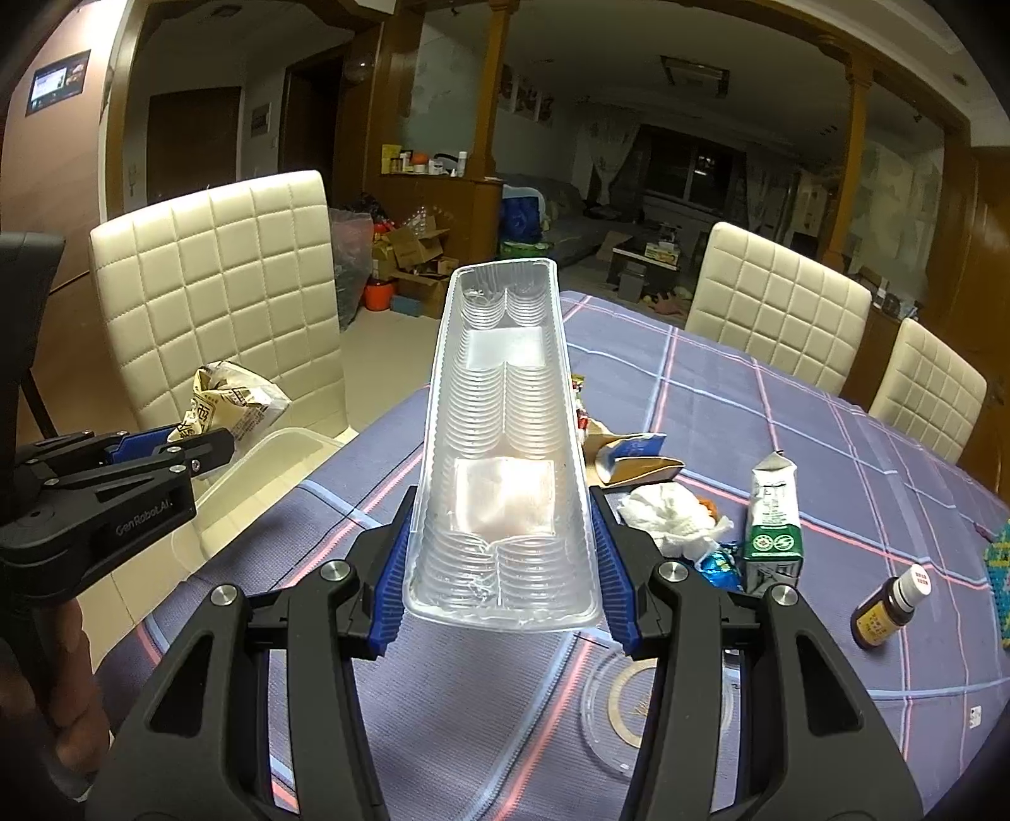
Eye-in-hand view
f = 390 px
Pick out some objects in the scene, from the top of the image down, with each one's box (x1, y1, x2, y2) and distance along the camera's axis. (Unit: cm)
open brown cardboard box: [386, 216, 449, 270]; 216.1 cm
cream leather chair: [686, 223, 871, 395]; 63.6 cm
open brown cardboard box: [390, 270, 449, 319]; 229.4 cm
orange bucket: [364, 282, 396, 311]; 233.2 cm
open brown cardboard box: [582, 419, 684, 488]; 28.3 cm
green and white carton: [738, 451, 804, 595]; 18.6 cm
crumpled white tissue: [618, 482, 733, 561]; 22.0 cm
blue candy wrapper: [695, 545, 742, 592]; 19.7 cm

